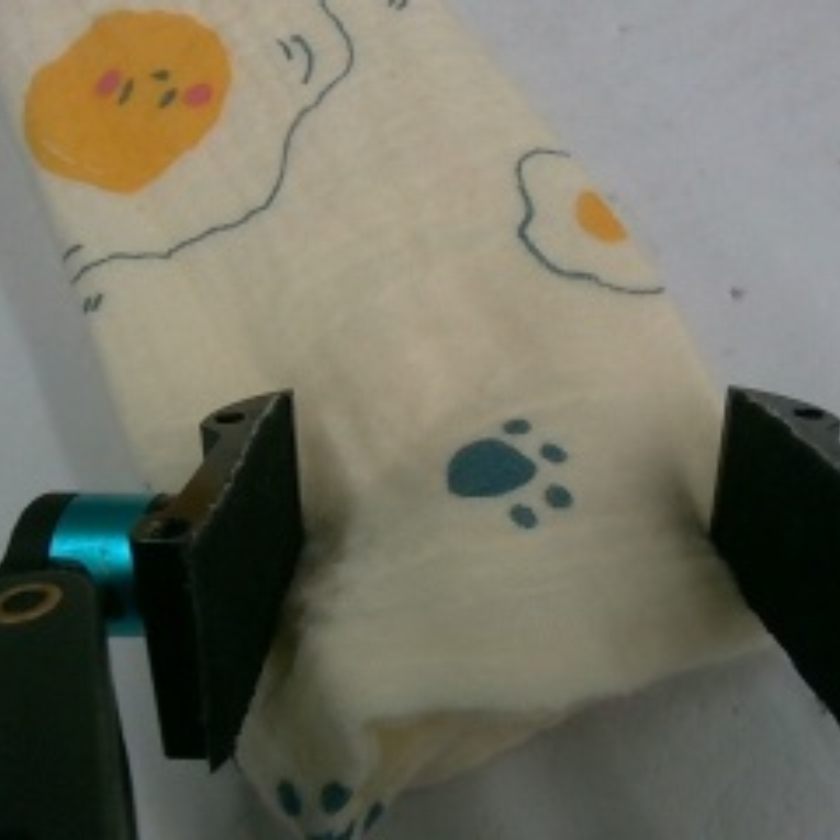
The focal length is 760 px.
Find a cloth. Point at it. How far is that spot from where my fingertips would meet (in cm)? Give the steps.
Where the fingertips would meet: pixel (489, 463), depth ≈ 11.2 cm
Cloth: pixel (344, 239), depth ≈ 11.0 cm
Ahead = object depth − fingertip depth = 11.0 − 11.2 = -0.2 cm
Right of the fingertips ≈ -2.1 cm
Down from the fingertips ≈ -3.2 cm
Straight-line distance = √(ahead² + right² + down²) = √((-0.2)² + (-2.1)² + (-3.2)²) = 3.8 cm
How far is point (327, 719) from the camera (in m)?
0.079
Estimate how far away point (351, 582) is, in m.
0.086
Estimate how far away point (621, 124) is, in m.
0.138
